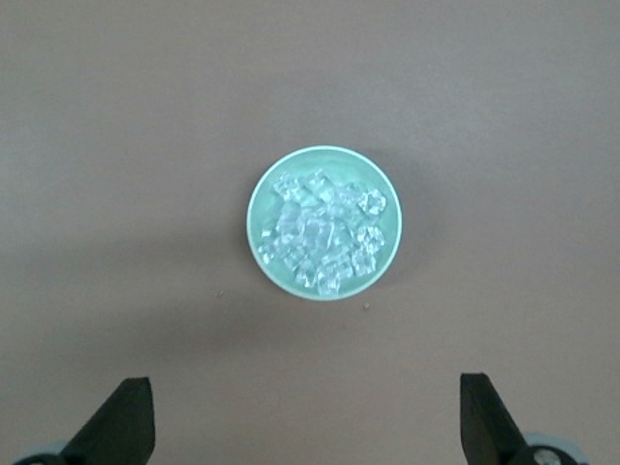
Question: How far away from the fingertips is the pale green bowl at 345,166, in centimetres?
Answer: 32.1

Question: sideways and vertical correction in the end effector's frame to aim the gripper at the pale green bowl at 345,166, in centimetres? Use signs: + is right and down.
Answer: [1.8, -4.9]

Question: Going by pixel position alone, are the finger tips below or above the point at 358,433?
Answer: above

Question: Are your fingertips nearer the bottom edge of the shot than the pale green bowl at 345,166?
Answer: yes

